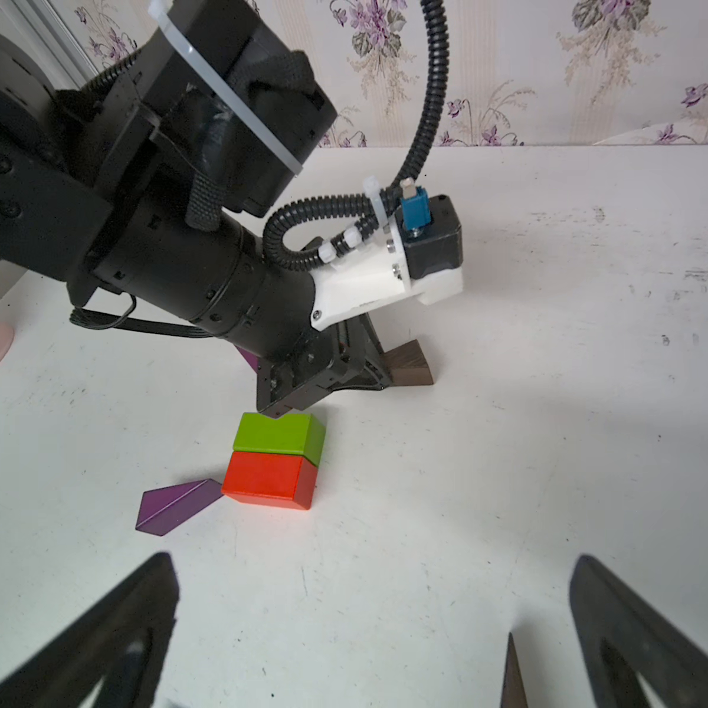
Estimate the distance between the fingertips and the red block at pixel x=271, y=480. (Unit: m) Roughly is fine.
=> 0.20m
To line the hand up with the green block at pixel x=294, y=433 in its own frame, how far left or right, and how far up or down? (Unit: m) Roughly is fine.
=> left: 0.05m; down: 0.09m
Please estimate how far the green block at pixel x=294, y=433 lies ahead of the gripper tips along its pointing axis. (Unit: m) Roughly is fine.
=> 0.18m
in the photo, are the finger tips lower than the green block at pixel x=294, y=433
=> yes
